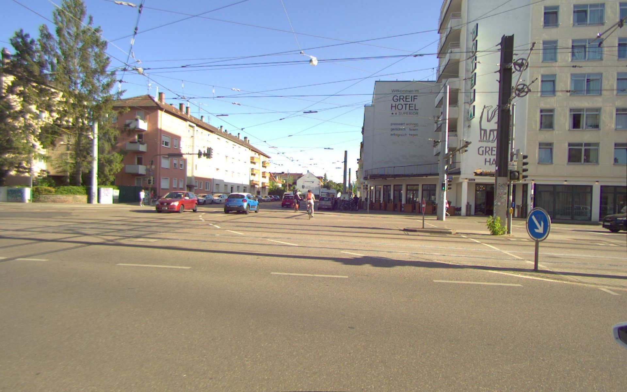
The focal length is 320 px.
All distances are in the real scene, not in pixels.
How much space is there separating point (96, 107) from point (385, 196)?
108 feet

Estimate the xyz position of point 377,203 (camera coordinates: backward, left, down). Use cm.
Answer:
(-3708, -707, 55)

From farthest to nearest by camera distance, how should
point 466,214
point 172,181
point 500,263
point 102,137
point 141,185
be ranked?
point 172,181 → point 141,185 → point 102,137 → point 466,214 → point 500,263

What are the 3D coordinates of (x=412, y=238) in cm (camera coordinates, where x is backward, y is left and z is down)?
(-1053, -316, 126)

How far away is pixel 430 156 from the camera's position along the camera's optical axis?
134ft

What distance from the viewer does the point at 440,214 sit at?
83.7 ft

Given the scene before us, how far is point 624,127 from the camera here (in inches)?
1055

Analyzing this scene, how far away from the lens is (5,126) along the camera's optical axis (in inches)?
1181

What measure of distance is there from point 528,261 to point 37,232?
12784 millimetres

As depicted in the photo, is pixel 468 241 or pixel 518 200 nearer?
pixel 468 241

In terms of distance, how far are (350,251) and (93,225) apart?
9.13 m

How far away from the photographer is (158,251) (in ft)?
23.3

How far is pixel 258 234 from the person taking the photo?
10.3 m

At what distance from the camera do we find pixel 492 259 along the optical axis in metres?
7.26

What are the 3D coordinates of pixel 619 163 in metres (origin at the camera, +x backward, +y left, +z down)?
(-26.89, -25.39, -2.84)

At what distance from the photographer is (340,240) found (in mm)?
9526

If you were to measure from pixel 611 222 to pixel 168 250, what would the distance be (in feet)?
80.1

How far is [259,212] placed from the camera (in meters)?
20.5

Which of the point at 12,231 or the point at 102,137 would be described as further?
the point at 102,137

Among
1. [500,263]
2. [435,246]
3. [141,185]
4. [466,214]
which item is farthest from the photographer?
[141,185]

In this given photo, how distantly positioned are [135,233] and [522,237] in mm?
13322

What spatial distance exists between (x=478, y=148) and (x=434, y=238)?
21773 millimetres

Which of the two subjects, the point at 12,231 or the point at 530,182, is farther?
the point at 530,182
